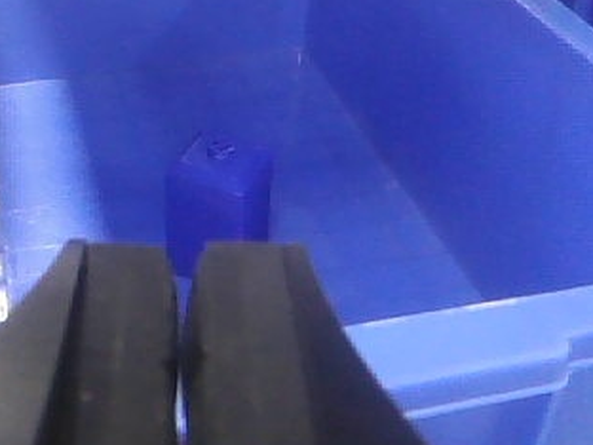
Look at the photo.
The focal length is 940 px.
Q: What's the depth to the point at (19,274) (m)? No need to be exact. Digits only.
A: 0.53
Q: Out of the point at (196,90) and the point at (487,227), which is closer in?
A: point at (487,227)
Q: What is the depth value of the point at (35,67) (m)? No need to be exact. Digits only.
A: 0.68
Q: Estimate the camera's range to the point at (166,50). Use m. No need to be exact. Digits only.
A: 0.70
Q: I'd like the distance from the camera to the point at (548,320). Use m. No need to be exact. Digits only.
A: 0.30
Q: For this image, determine the depth of the point at (500,250). Use m. No need to be exact. Digits only.
A: 0.51
Q: What's the distance between the point at (196,90) and the point at (500,250) (m)? No need to be exact. Digits only.
A: 0.27
